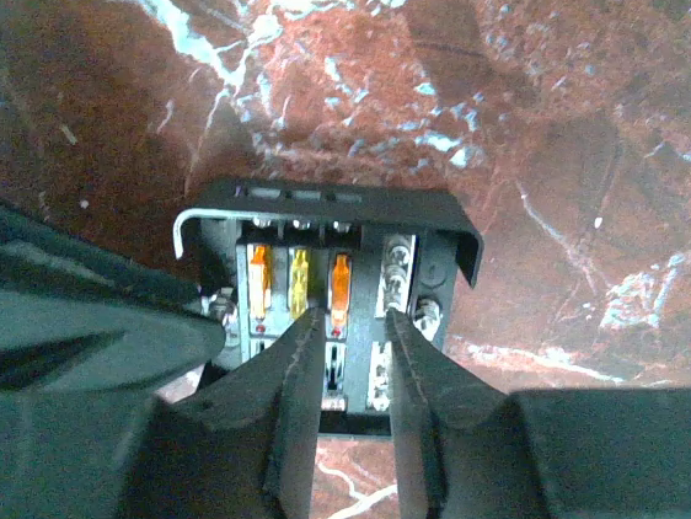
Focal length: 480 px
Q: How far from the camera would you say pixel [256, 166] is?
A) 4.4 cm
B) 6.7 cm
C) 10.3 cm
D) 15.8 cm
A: D
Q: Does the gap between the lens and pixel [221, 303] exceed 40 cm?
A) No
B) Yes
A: A
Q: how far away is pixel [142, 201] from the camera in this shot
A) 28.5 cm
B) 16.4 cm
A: B
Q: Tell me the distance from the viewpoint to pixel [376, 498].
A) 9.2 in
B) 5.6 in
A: A
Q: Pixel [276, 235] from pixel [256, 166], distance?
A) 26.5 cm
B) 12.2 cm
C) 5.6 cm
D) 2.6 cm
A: D
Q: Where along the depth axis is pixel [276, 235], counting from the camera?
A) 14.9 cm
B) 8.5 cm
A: A
